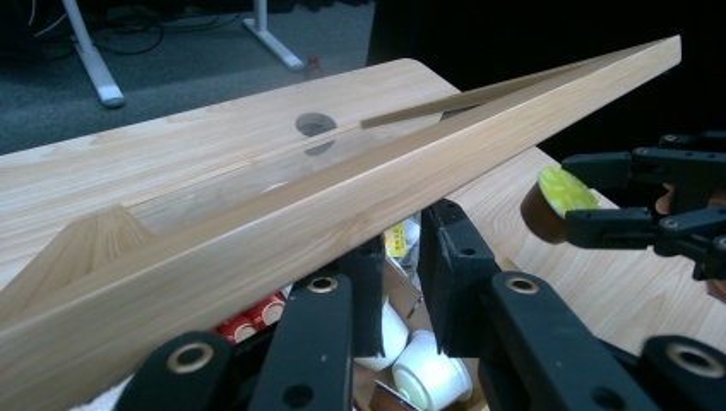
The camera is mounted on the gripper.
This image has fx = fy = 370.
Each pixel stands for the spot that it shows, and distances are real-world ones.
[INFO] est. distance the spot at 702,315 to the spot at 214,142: 21 inches
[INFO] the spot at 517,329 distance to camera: 2 inches
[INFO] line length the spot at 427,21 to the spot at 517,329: 46 inches
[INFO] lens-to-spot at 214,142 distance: 16 inches
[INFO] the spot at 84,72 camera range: 57 inches
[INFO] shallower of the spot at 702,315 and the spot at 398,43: the spot at 702,315
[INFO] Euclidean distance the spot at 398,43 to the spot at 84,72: 49 inches
